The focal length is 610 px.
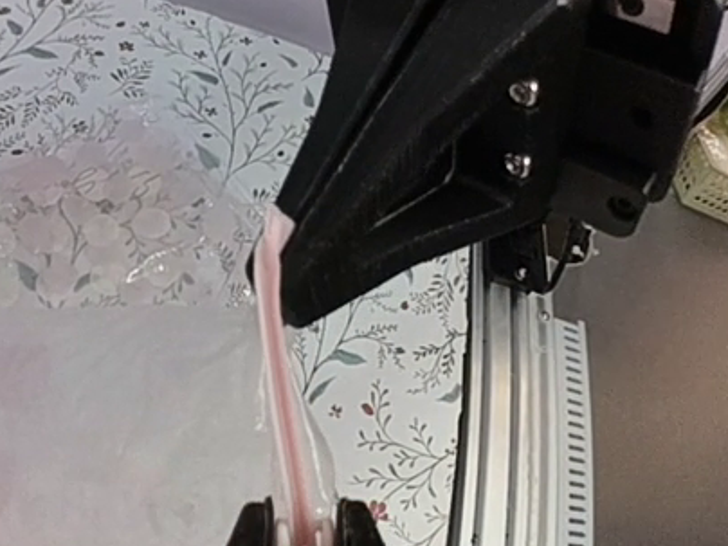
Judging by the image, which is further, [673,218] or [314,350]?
[673,218]

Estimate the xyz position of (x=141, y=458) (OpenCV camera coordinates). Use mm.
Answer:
(-142, 124, 372)

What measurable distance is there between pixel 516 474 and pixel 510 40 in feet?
1.414

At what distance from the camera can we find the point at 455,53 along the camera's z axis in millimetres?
105

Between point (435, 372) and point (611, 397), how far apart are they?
191 millimetres

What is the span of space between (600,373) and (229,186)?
15.31 inches

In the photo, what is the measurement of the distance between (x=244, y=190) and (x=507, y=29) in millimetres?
441

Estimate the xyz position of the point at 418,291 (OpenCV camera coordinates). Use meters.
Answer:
(0.048, 0.016, 0.535)

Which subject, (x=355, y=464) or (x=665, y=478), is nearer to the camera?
(x=355, y=464)

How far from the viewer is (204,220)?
1.612ft

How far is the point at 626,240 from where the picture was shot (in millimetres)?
689

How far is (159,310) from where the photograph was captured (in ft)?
1.417

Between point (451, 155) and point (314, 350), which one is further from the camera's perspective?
point (314, 350)

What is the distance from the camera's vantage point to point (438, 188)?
0.140m

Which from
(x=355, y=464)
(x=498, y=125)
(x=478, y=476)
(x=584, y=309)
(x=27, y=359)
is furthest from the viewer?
(x=584, y=309)

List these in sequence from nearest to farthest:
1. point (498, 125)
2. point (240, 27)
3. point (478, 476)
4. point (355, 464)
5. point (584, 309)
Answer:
point (498, 125), point (355, 464), point (478, 476), point (584, 309), point (240, 27)

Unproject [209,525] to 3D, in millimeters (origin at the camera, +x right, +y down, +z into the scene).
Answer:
(-95, 164, 365)

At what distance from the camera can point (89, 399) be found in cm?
37.9

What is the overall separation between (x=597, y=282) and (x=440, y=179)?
0.541 metres

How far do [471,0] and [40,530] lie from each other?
1.233ft

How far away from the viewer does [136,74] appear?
552mm

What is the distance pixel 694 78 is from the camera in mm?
115

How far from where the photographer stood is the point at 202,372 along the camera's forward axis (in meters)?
0.420
